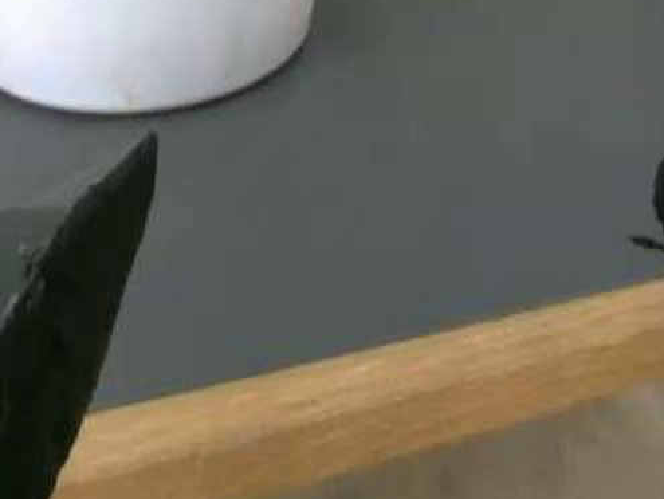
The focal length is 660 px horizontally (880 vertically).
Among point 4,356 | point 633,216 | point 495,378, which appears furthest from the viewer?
point 633,216

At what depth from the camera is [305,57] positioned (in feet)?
1.174

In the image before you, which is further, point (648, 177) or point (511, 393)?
point (648, 177)

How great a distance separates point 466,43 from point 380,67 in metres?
0.060

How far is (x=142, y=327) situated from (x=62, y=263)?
0.127m

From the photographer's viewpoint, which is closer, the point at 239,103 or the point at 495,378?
the point at 495,378

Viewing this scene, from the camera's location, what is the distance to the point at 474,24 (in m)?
0.395

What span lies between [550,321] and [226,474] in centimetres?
11.7

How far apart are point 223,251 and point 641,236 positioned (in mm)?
168

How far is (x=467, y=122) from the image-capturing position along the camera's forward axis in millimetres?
317

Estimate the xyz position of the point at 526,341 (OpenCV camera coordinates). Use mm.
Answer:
(67, 24, 226)

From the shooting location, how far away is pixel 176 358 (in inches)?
8.34

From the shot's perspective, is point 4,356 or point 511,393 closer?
point 4,356

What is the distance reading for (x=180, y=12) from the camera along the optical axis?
283mm

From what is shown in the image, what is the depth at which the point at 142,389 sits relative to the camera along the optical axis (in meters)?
0.204

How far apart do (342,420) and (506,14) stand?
10.88 inches

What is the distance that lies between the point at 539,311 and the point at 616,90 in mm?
158

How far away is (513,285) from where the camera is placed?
0.241m

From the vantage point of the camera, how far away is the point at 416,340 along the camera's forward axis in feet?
0.732

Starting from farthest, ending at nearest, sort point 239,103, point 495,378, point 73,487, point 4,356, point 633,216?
point 239,103, point 633,216, point 495,378, point 73,487, point 4,356

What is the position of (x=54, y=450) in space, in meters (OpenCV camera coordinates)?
(-0.040, 0.021, 0.096)

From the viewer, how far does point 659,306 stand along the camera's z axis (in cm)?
23.9

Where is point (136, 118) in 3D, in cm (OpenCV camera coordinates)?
(-9.2, -4.7, 30.8)
